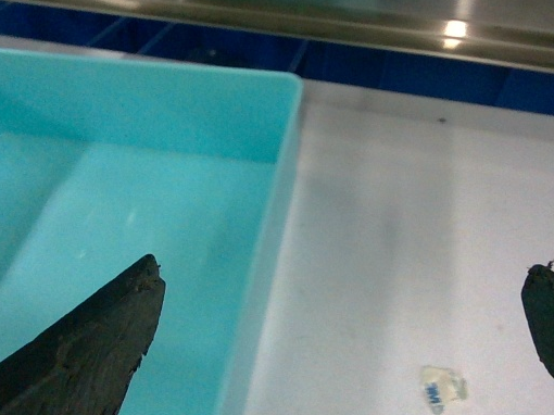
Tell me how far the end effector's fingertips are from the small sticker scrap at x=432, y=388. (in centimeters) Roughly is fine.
about 22 cm

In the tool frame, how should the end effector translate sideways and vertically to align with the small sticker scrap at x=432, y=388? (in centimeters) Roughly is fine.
right: 7 cm, then down: 18 cm

